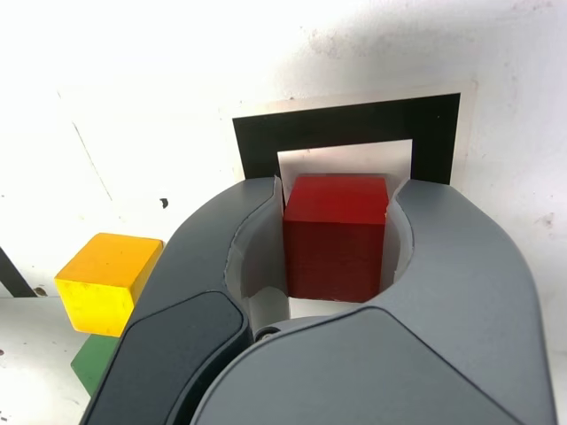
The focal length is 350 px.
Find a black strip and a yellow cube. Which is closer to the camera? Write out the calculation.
Black strip: pixel (14, 282), depth ≈ 23.7 cm
Yellow cube: pixel (101, 282), depth ≈ 17.1 cm
Depths: 17.1 < 23.7
Closer to the camera: yellow cube
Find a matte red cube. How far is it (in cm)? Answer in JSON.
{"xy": [345, 198], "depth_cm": 13.4}
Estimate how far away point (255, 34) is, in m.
0.14
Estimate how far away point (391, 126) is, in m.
0.15
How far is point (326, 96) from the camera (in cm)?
14.8
